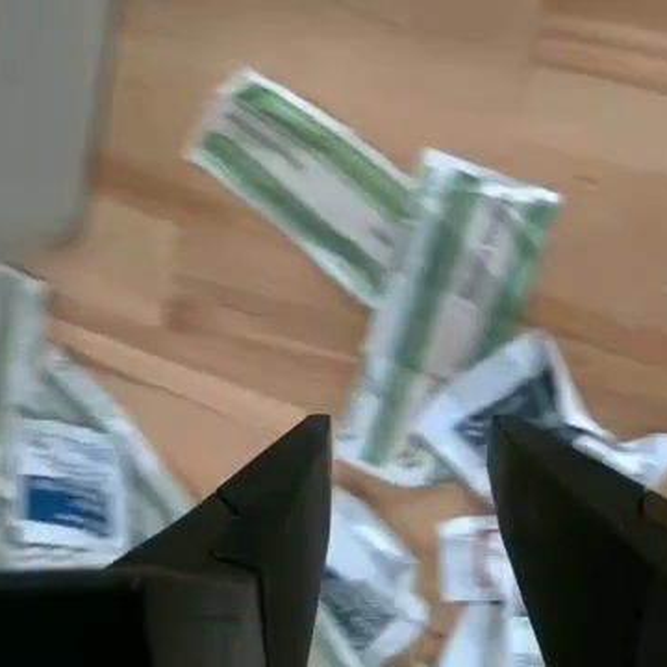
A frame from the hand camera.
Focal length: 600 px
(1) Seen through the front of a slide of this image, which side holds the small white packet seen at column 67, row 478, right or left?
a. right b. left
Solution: b. left
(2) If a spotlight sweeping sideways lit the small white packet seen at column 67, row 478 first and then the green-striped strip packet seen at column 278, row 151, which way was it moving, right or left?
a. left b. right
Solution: b. right
